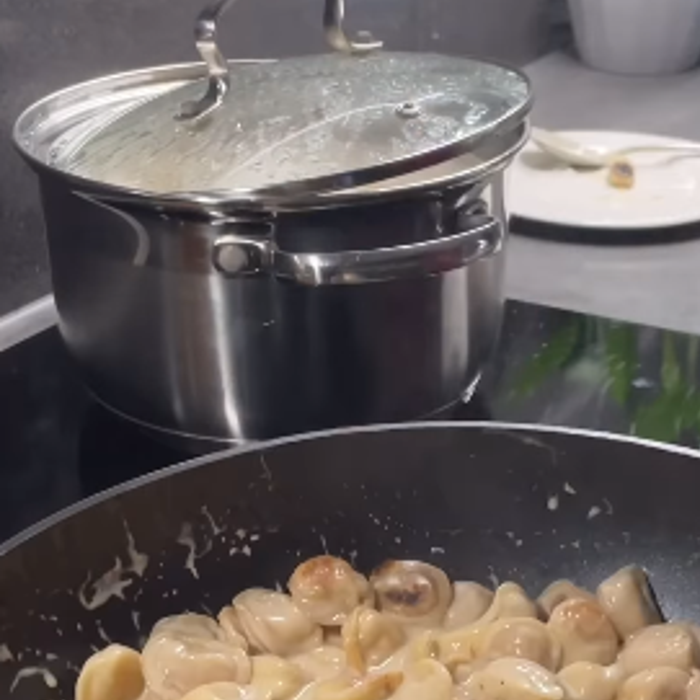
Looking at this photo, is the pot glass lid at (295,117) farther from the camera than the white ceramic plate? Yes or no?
No.
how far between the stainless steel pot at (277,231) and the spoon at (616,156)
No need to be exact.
46 centimeters.
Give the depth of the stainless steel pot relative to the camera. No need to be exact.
97 centimeters.
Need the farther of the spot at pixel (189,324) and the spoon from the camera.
The spoon.
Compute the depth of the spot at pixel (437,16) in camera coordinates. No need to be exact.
148 centimeters.
